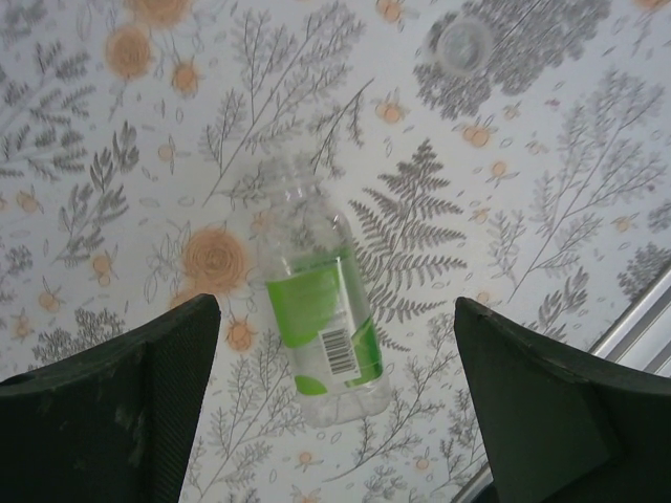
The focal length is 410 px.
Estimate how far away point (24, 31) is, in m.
0.254
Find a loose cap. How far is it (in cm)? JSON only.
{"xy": [464, 44], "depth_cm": 25.8}
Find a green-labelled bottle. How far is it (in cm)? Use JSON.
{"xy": [315, 315], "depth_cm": 22.9}
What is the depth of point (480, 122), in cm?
26.7
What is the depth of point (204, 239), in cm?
27.8
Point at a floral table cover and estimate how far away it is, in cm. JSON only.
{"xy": [544, 211], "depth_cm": 27.8}
